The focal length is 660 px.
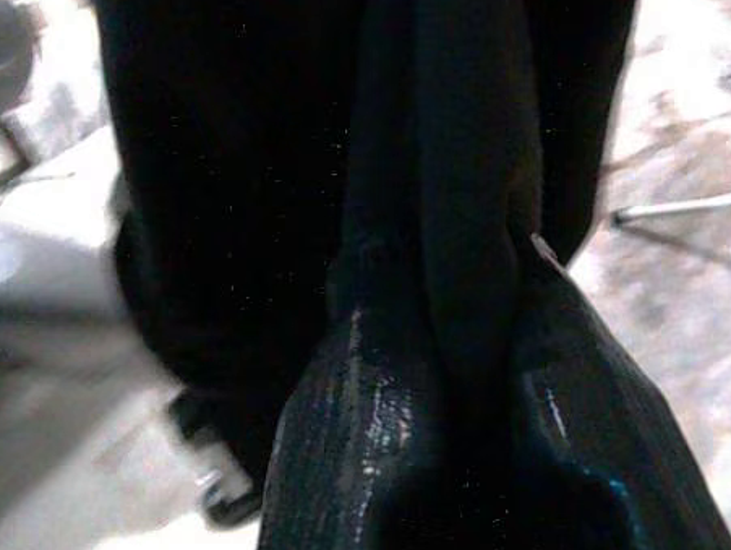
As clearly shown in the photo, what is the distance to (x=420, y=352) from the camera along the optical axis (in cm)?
6.3

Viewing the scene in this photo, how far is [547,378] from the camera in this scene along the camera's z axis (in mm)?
61

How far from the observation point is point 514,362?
0.208 feet

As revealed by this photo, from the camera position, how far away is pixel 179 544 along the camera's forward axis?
0.934m

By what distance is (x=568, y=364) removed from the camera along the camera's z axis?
61 millimetres

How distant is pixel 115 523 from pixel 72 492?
0.086m

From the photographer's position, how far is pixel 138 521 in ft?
3.132

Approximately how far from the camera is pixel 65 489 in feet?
3.241

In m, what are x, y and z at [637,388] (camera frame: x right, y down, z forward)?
(0.025, 0.010, 0.060)

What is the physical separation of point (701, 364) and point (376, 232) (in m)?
1.066

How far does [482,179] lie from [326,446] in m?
0.032

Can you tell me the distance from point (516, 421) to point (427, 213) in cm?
2.3

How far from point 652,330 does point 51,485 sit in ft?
3.072

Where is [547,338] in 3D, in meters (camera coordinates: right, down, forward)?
(0.018, 0.006, 0.064)

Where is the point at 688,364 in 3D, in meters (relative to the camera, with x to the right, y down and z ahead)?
(0.499, 0.138, 0.999)

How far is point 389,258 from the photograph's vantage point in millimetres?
72

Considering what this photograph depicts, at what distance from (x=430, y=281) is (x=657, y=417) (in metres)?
0.025

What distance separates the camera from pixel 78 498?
3.211 ft
